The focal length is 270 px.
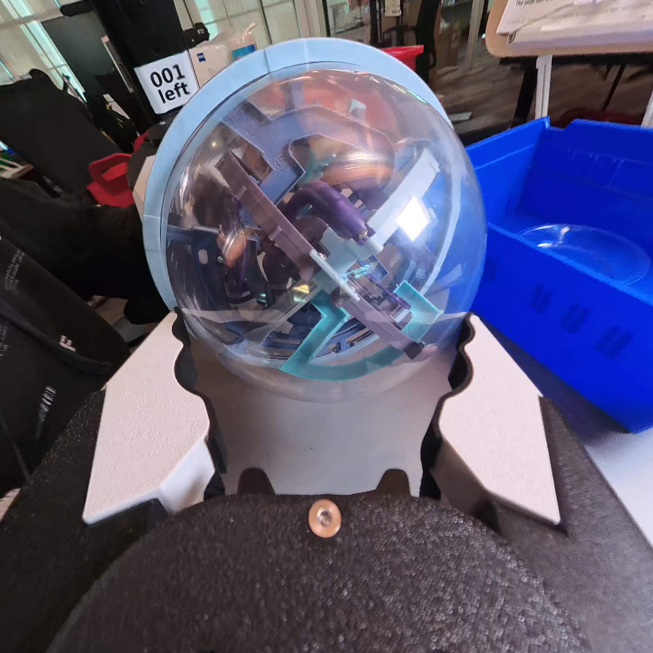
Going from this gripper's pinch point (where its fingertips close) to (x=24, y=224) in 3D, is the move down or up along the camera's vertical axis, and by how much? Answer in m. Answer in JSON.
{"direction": "up", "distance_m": 0.095}

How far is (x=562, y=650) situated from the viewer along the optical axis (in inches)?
1.45

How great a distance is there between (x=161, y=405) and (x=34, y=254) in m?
0.37

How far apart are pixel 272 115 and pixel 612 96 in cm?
350.8

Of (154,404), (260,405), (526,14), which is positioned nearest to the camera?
(154,404)

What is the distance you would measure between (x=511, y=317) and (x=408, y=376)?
16.7 centimetres

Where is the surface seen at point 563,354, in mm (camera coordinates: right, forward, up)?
(175, 202, -20)

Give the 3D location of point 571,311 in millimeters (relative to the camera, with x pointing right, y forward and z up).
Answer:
(159, 178, 10)

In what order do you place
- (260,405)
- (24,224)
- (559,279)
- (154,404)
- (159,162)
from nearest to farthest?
1. (154,404)
2. (159,162)
3. (559,279)
4. (260,405)
5. (24,224)

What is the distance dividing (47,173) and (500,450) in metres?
1.32

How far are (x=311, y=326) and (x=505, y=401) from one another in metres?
0.07

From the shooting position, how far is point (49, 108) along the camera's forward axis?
967mm

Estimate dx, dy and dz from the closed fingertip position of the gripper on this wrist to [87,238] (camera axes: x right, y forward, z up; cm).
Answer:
(-29.1, 18.0, 9.2)

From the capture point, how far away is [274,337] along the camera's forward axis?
0.352 feet

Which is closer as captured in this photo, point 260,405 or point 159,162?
point 159,162

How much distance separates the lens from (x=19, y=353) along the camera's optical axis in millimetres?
214

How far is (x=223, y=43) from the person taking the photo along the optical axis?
873 millimetres

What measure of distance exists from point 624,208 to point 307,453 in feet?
1.31

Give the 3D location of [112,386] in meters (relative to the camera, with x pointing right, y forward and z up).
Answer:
(-0.064, 0.082, -0.018)

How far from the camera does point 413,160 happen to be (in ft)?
0.31

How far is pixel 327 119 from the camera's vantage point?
94 millimetres

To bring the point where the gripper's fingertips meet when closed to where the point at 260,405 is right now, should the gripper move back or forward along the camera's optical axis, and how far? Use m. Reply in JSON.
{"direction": "forward", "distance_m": 0.104}

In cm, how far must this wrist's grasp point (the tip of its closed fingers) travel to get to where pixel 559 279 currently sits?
15.0

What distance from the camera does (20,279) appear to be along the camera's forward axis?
9.76 inches

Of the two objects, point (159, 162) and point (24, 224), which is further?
point (24, 224)

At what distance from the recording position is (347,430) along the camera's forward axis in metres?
0.23

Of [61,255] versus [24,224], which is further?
[61,255]
